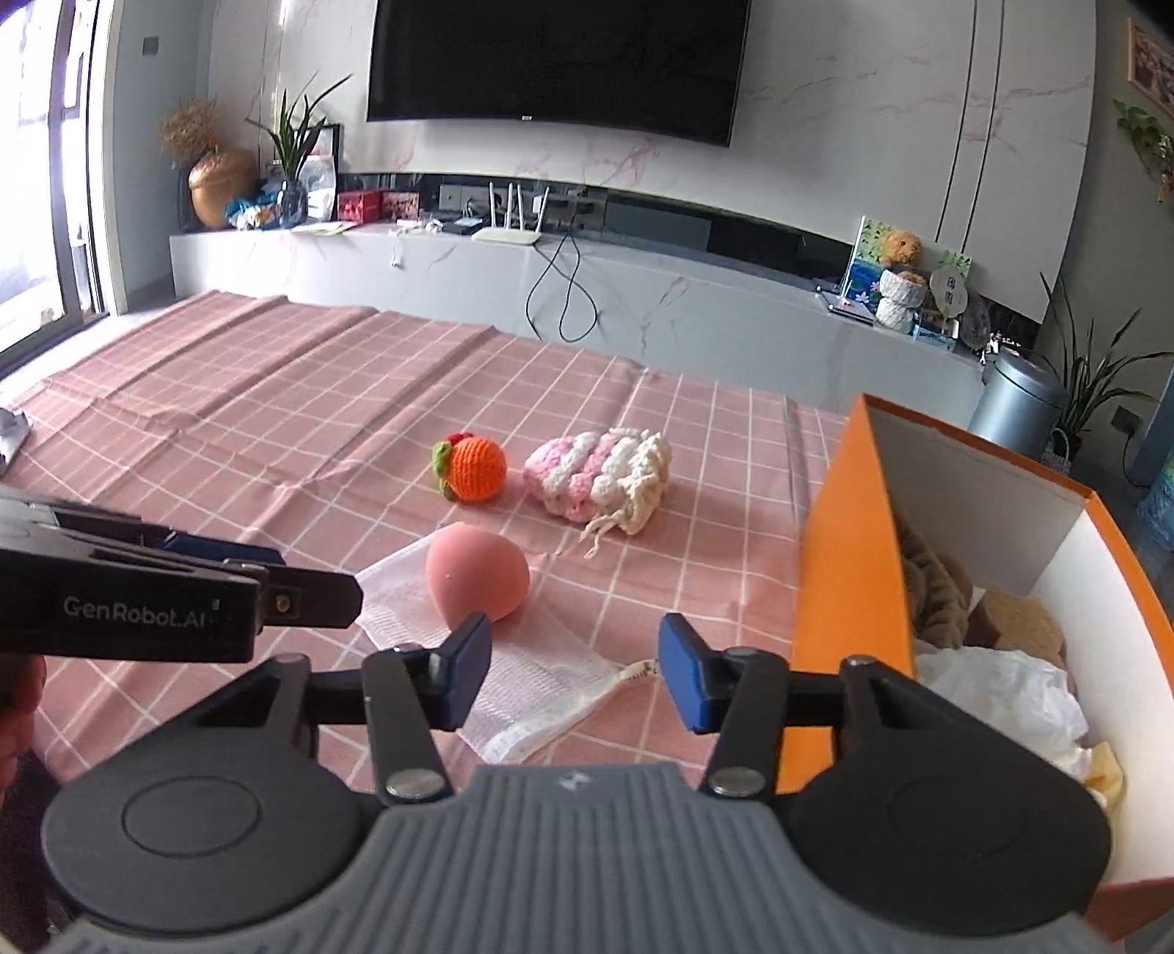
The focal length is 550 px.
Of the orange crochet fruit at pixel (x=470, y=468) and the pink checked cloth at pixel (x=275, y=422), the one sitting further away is the pink checked cloth.
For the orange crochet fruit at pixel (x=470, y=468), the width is 2 inches.
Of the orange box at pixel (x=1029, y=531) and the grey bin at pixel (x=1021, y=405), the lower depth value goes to the orange box.
